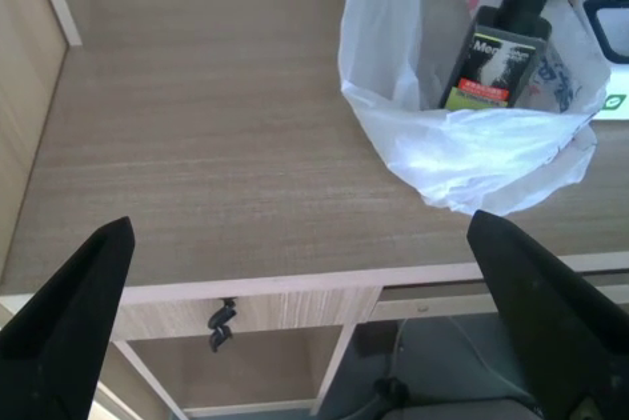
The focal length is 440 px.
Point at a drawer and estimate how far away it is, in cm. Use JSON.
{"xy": [325, 307], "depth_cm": 44.2}
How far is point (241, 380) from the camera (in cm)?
89.0
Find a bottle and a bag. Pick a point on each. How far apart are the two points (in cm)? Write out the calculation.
Bottle: at (505, 42), depth ~ 36.1 cm
Bag: at (481, 159), depth ~ 33.5 cm
Gap in the image plane ~ 10.8 cm
Depth gap = 36.1 - 33.5 = 2.6 cm
Distance = sqrt(gap in the image plane**2 + depth gap**2) = sqrt(10.8**2 + 2.6**2) = 11.1 cm
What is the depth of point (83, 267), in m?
0.102
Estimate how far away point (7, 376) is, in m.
0.078
